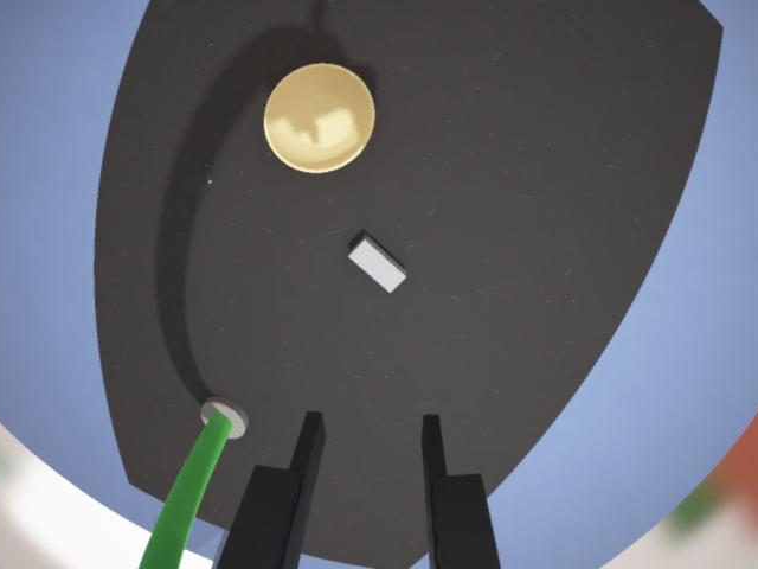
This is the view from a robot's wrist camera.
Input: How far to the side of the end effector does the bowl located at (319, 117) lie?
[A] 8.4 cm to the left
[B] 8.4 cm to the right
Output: [A] 8.4 cm to the left
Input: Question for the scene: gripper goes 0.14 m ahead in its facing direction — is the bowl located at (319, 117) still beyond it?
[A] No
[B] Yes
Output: [B] Yes
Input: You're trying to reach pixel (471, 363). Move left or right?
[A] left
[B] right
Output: [B] right
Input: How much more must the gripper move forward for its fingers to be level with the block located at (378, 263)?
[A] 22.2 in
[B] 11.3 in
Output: [B] 11.3 in
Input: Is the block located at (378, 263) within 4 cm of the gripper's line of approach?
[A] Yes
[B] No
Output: [A] Yes
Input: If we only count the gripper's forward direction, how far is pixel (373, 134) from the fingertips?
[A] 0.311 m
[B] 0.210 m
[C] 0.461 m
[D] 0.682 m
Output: [A] 0.311 m
